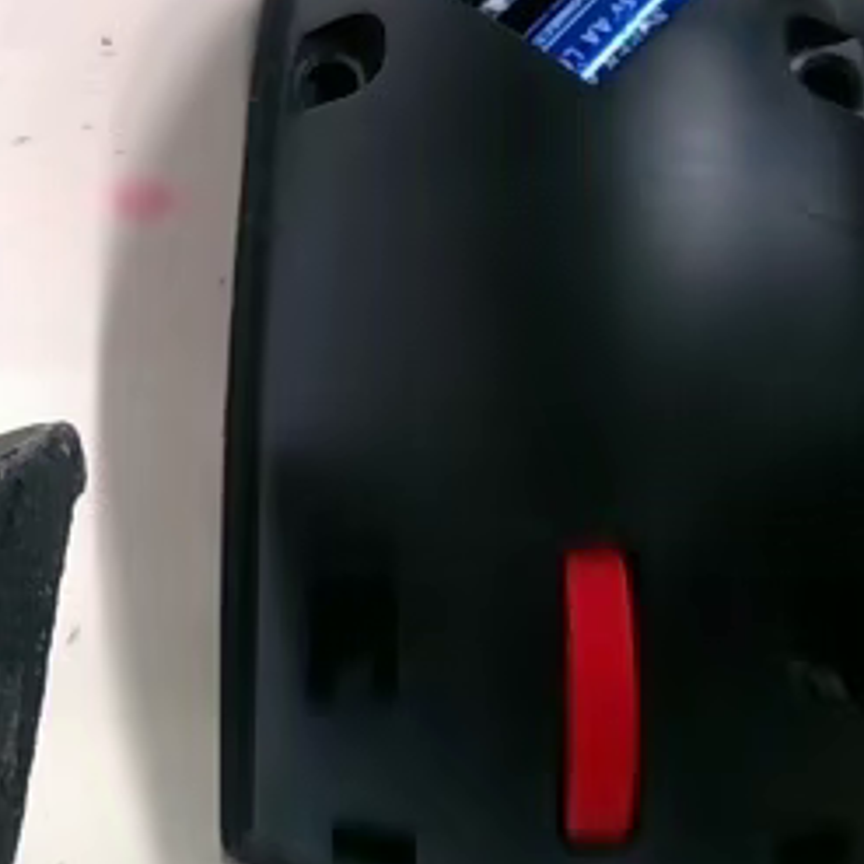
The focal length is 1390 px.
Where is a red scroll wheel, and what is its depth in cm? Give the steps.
Pixel: (596, 694)
Edge pixels: (601, 547), (601, 844)
Span in pixels = 844 - 547 = 297 px
Actual span: about 2.1 cm
Depth = focal length * actual span / span in pixels = 1390 * 2.1 / 297 = 9.8 cm
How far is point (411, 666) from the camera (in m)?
0.101
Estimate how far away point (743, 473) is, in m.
0.104
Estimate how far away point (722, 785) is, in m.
0.099
